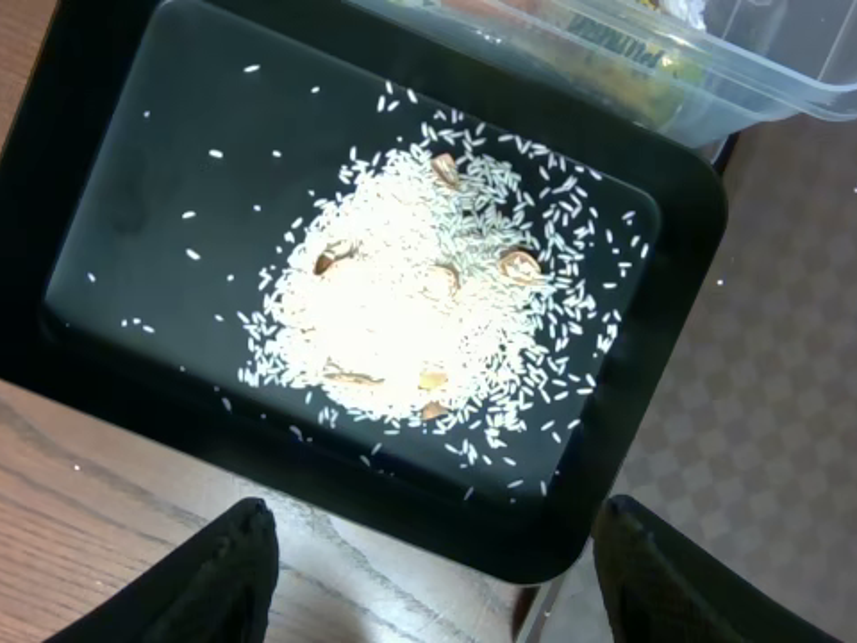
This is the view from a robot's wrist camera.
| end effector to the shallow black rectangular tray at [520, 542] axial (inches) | 5 |
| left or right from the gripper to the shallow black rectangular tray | right |
